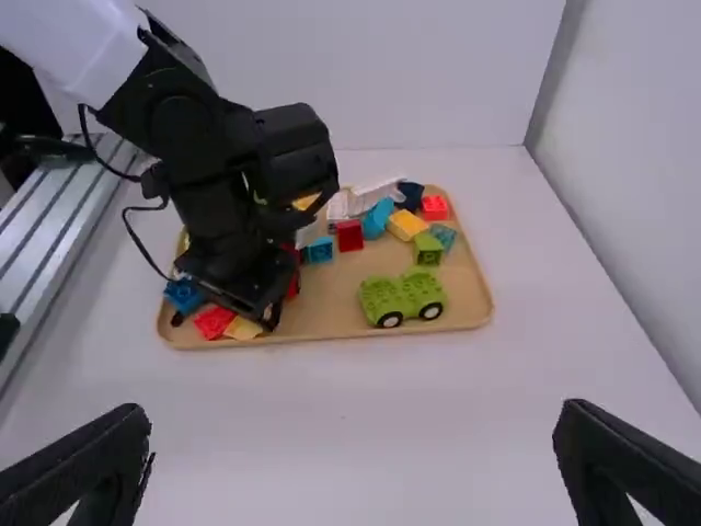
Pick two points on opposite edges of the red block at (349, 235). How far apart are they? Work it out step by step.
Physical size ~ 3.9 cm
Opposite edges: (347, 220), (352, 249)
Size in the image = sqrt((352 - 347)**2 + (249 - 220)**2) = 29 px
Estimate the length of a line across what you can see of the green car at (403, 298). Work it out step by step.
Physical size ~ 9.2 cm
Opposite edges: (362, 307), (441, 290)
Size in the image = sqrt((441 - 362)**2 + (307 - 290)**2) = 81 px
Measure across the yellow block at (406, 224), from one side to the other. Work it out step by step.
Physical size ~ 3.9 cm
Opposite edges: (395, 236), (415, 216)
Size in the image = sqrt((415 - 395)**2 + (236 - 216)**2) = 28 px
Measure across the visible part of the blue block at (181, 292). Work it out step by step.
Physical size ~ 4.2 cm
Opposite edges: (171, 281), (197, 310)
Size in the image = sqrt((197 - 171)**2 + (310 - 281)**2) = 39 px
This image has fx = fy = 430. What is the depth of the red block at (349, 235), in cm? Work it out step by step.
Distance from the camera = focal length * physical size / size in the image = 430 * 3.9 / 29 = 57.8 cm
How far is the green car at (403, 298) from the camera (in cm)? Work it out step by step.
Distance from the camera = focal length * physical size / size in the image = 430 * 9.2 / 81 = 48.8 cm
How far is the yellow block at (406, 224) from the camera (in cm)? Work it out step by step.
Distance from the camera = focal length * physical size / size in the image = 430 * 3.9 / 28 = 59.9 cm
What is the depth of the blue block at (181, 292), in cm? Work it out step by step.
Distance from the camera = focal length * physical size / size in the image = 430 * 4.2 / 39 = 46.3 cm
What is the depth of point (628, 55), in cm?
53.6
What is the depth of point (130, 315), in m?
0.49
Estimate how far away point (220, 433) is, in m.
0.40
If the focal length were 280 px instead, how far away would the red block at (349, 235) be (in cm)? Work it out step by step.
Distance from the camera = focal length * physical size / size in the image = 280 * 3.9 / 29 = 37.7 cm
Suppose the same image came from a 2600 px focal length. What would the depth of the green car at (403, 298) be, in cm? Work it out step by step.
Distance from the camera = focal length * physical size / size in the image = 2600 * 9.2 / 81 = 295.3 cm
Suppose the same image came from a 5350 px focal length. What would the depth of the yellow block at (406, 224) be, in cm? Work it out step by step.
Distance from the camera = focal length * physical size / size in the image = 5350 * 3.9 / 28 = 745.2 cm
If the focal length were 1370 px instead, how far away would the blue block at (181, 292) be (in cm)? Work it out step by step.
Distance from the camera = focal length * physical size / size in the image = 1370 * 4.2 / 39 = 147.5 cm
